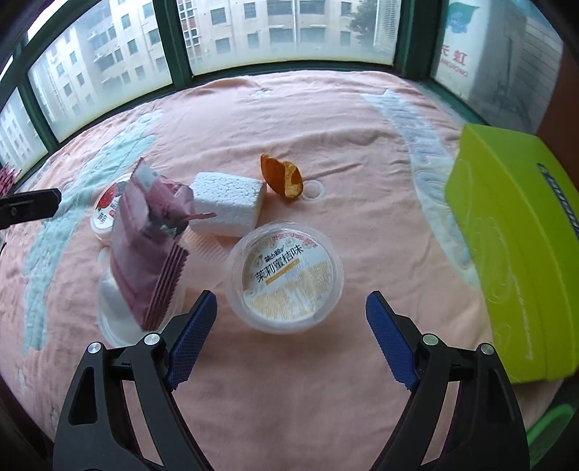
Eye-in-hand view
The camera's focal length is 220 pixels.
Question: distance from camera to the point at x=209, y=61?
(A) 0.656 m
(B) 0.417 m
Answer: B

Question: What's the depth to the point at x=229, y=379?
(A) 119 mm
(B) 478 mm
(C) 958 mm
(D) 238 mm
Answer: A

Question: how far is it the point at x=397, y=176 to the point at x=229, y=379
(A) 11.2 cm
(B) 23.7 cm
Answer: B

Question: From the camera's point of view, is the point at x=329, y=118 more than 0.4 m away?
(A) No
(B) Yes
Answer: A

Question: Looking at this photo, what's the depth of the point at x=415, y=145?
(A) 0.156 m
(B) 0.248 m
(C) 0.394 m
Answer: B

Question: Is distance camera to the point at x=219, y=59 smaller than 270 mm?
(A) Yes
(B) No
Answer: B

